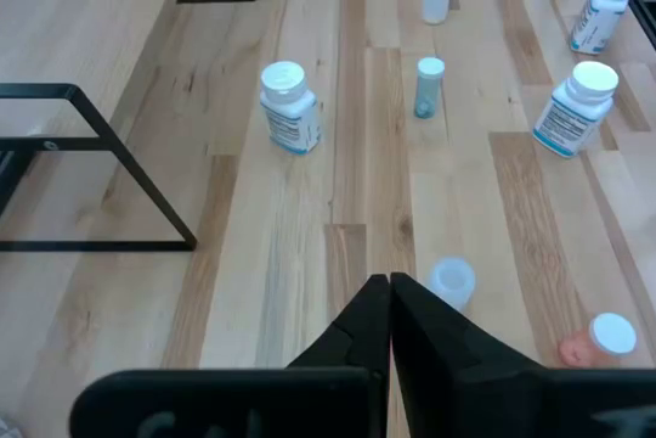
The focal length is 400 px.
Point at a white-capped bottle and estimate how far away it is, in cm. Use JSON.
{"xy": [597, 22], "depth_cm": 45.0}
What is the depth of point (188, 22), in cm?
53.4
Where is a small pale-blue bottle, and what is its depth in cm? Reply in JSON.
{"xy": [429, 65], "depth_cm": 38.8}
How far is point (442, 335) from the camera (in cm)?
7.0
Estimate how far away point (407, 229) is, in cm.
36.4
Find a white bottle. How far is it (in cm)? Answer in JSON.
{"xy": [578, 107], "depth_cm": 35.5}
